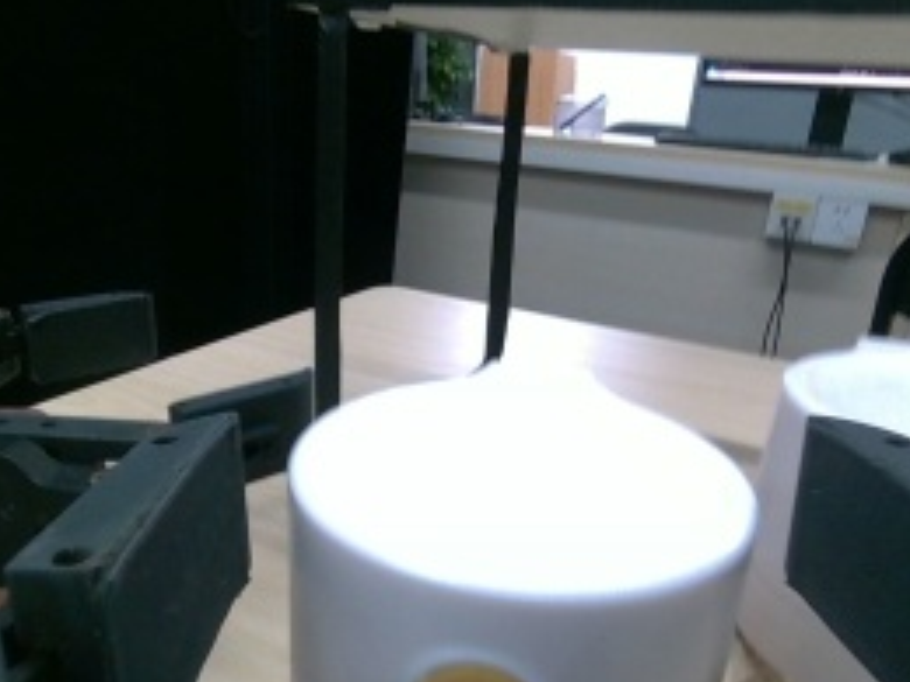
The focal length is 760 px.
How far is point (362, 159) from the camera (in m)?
1.469
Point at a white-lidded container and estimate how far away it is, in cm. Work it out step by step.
Location: (526, 522)
Opposite edges: (292, 598), (736, 598)
Size in pixels = 736 - 292 = 444 px
Real size ≈ 5.1 cm
Distance = focal length × real size / size in pixels = 760 × 5.1 / 444 = 8.7 cm
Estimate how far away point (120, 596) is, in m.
0.066
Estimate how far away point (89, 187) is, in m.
1.340
